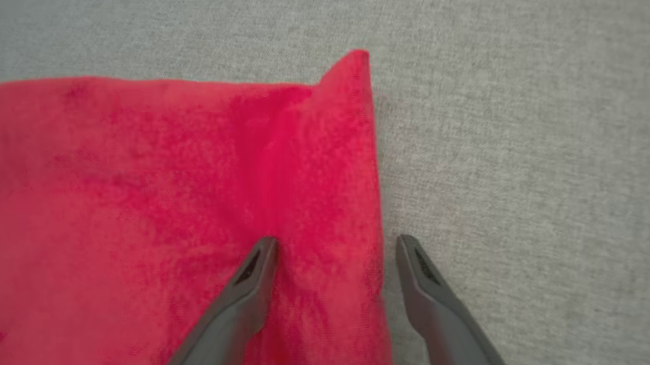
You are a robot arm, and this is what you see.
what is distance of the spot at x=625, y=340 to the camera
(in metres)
approx. 0.083 m

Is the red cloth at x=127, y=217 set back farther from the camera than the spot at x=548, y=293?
yes

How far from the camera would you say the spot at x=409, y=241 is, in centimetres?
approx. 9.4 cm

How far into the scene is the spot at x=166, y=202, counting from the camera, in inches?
approx. 4.6 in

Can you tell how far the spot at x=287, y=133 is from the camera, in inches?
approx. 4.6 in

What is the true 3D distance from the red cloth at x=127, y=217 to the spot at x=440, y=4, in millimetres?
approx. 168 mm

